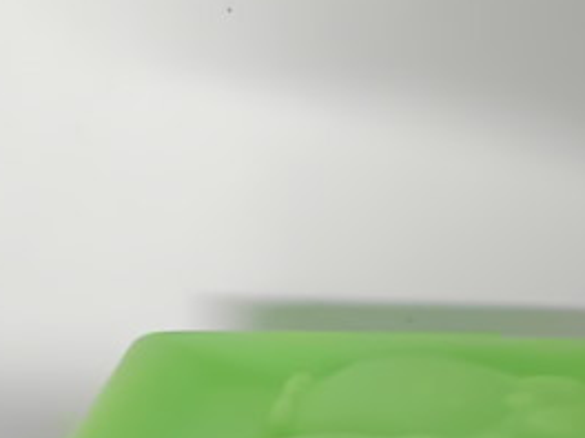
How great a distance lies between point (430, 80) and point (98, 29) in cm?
3.4

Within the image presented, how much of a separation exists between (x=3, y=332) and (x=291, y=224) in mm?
35

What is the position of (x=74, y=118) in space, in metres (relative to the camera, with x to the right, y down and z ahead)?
(-0.023, -0.010, 0.123)

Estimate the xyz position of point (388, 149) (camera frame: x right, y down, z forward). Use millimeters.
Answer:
(10, -7, 120)

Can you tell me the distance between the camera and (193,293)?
125 millimetres

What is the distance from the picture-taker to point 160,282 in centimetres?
12.6

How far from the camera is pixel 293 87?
0.120 meters

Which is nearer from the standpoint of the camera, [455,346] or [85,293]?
[455,346]

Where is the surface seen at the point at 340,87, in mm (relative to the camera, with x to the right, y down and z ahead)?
(5, -14, 119)

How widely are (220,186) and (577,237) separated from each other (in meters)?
0.039

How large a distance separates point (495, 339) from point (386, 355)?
1.1cm

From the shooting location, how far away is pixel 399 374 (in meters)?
0.097

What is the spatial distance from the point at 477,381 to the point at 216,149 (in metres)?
0.042

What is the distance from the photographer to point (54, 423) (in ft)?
0.427

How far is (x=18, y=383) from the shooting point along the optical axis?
5.10 inches

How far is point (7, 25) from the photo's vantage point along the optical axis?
0.122 m

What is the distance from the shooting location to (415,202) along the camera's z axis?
0.121 meters

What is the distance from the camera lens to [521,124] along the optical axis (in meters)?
0.118
